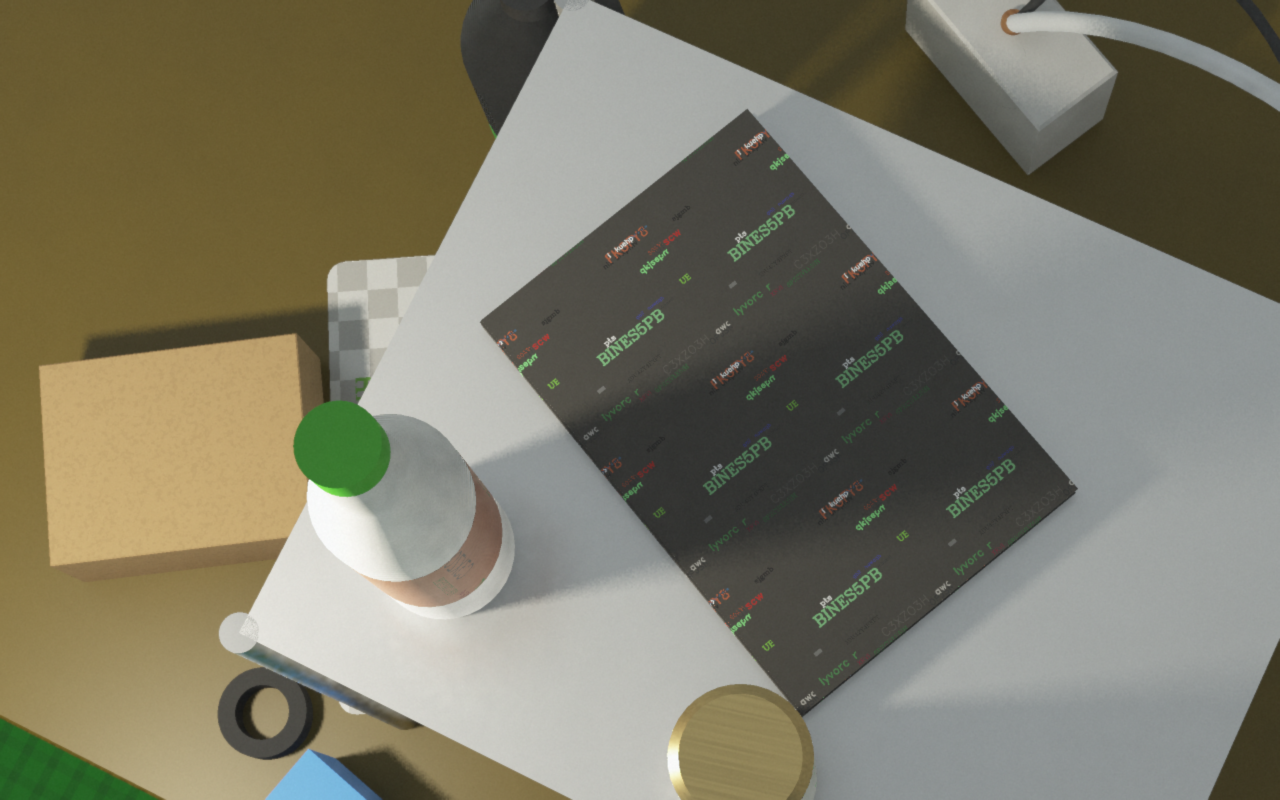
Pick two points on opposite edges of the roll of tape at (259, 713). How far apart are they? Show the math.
Physical size ≈ 5.6 cm
Edges: (222, 696), (307, 735)
Size in the image = √((307 - 222)² + (735 - 696)²) = 94 px
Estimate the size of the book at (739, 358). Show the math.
Physical size ≈ 21.7 cm
Edges: (618, 211), (940, 603)
Size in the image = √((940 - 618)² + (603 - 211)²) = 507 px
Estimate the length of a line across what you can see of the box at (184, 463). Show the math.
Physical size ≈ 13.0 cm
Edges: (171, 349), (197, 568)
Size in the image = √((197 - 171)² + (568 - 349)²) = 221 px
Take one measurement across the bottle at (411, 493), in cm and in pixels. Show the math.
Physical size ≈ 5.7 cm
Edges: (344, 561), (455, 450)
Size in the image = √((455 - 344)² + (561 - 450)²) = 157 px
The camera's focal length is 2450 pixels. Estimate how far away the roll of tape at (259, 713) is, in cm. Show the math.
Distance from the camera = focal length × physical size / size in the image = 2450 × 5.6 / 94 = 146.0 cm
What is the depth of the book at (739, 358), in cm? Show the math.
Distance from the camera = focal length × physical size / size in the image = 2450 × 21.7 / 507 = 104.9 cm
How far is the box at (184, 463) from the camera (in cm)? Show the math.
Distance from the camera = focal length × physical size / size in the image = 2450 × 13.0 / 221 = 144.1 cm
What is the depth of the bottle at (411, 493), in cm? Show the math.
Distance from the camera = focal length × physical size / size in the image = 2450 × 5.7 / 157 = 88.9 cm
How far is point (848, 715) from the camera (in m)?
1.016
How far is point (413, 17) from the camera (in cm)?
153.7
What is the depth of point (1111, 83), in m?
1.419
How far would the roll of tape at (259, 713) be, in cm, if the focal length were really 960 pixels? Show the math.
Distance from the camera = focal length × physical size / size in the image = 960 × 5.6 / 94 = 57.2 cm
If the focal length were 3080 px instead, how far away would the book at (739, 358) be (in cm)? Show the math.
Distance from the camera = focal length × physical size / size in the image = 3080 × 21.7 / 507 = 131.8 cm
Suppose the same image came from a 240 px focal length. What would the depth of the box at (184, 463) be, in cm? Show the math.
Distance from the camera = focal length × physical size / size in the image = 240 × 13.0 / 221 = 14.1 cm
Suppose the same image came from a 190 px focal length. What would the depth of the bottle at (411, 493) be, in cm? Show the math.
Distance from the camera = focal length × physical size / size in the image = 190 × 5.7 / 157 = 6.9 cm
